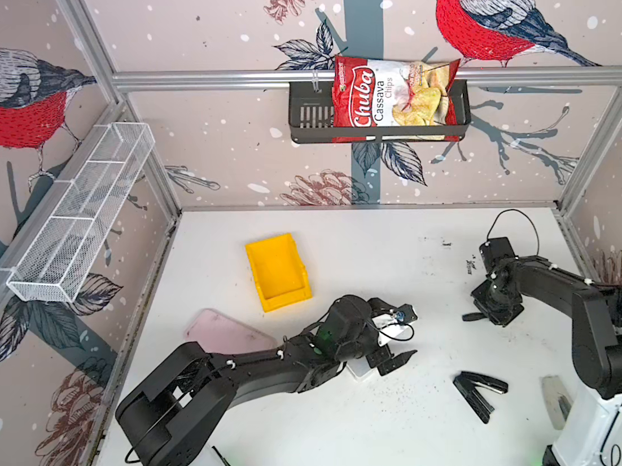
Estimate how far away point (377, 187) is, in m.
1.229
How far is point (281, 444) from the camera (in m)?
0.824
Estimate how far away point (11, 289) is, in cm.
63.6
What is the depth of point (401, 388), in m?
0.883
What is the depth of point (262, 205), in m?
1.262
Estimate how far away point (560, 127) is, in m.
1.075
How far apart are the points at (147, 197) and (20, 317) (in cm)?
50.6
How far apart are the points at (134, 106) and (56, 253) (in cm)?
44.8
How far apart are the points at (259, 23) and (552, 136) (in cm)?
78.6
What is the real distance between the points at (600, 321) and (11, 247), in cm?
89.3
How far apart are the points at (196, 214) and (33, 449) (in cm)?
69.1
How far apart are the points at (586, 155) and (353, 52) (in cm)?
69.5
